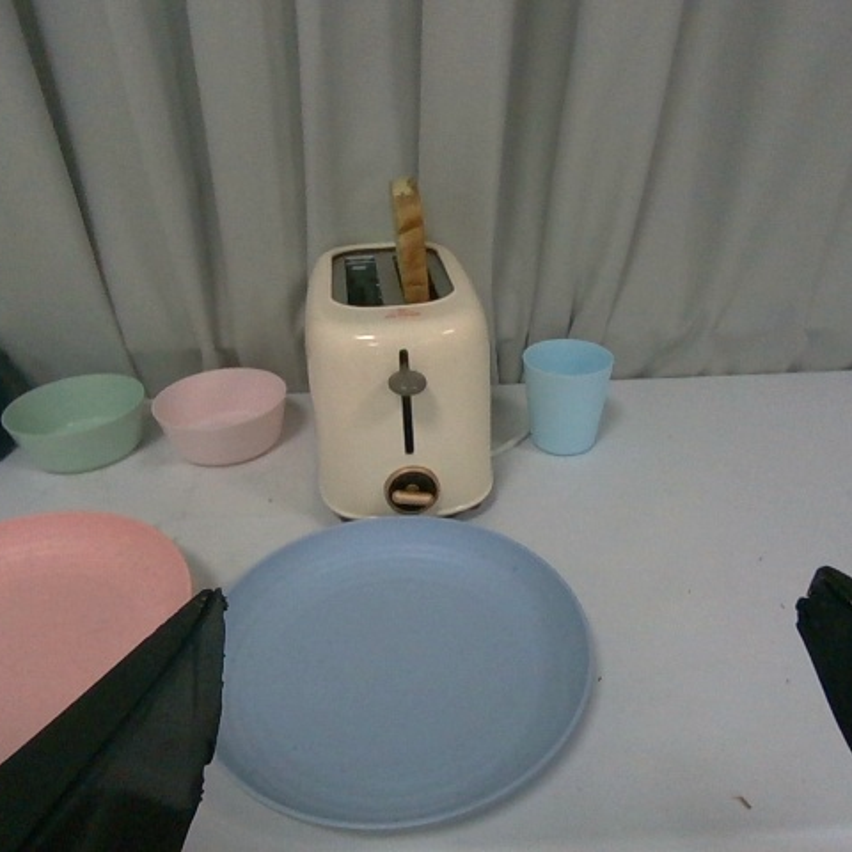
Looking through the wrist camera, the vertical separation between the gripper's forward line and the blue plate at 402,666 is 0.26 m down.
Along the camera's viewing axis, the blue plate at 402,666 is 0.41 m out.
Relative to my fingers, the blue plate at 402,666 is on my left.
